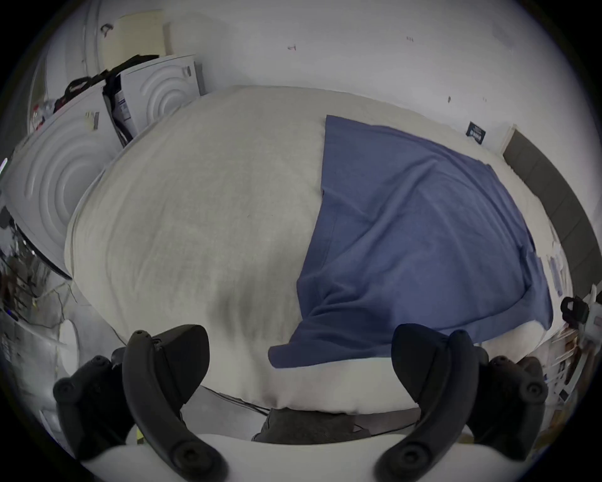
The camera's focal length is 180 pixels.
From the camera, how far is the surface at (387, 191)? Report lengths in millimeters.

Around 233 mm.

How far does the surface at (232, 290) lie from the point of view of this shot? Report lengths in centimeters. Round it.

15 cm, roughly.

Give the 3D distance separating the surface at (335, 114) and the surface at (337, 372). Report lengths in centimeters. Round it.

Approximately 55 cm.

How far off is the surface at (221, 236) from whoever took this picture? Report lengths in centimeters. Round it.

Depth: 18 cm.

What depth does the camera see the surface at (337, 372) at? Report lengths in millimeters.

124 mm, roughly.

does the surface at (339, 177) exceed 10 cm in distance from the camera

yes

